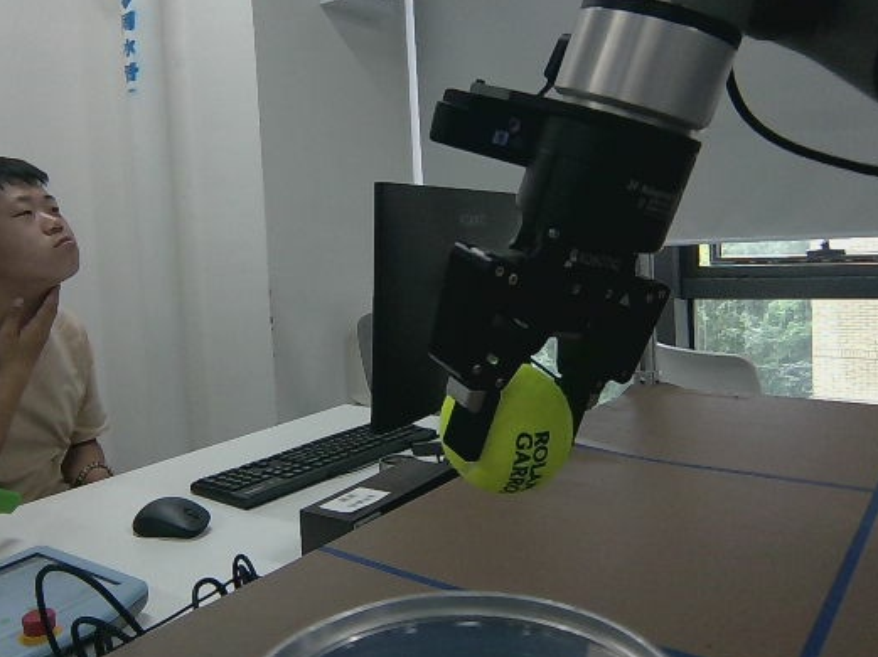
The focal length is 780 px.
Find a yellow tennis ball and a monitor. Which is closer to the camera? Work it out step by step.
Yellow tennis ball: at (530, 437), depth ≈ 36.7 cm
Monitor: at (422, 221), depth ≈ 103.6 cm
Depths: 36.7 < 103.6
Closer: yellow tennis ball
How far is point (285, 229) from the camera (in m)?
2.390
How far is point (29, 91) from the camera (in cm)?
242.0
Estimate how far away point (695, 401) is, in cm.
118.0
